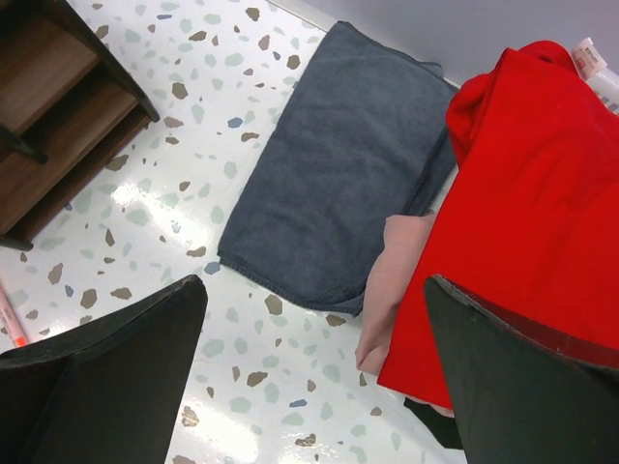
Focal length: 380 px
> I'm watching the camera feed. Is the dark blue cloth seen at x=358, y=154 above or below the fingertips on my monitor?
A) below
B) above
B
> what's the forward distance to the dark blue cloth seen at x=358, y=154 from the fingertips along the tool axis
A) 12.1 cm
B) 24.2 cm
B
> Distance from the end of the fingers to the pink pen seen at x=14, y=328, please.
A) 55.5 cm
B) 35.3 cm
B
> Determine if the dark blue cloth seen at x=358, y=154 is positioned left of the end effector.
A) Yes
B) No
B
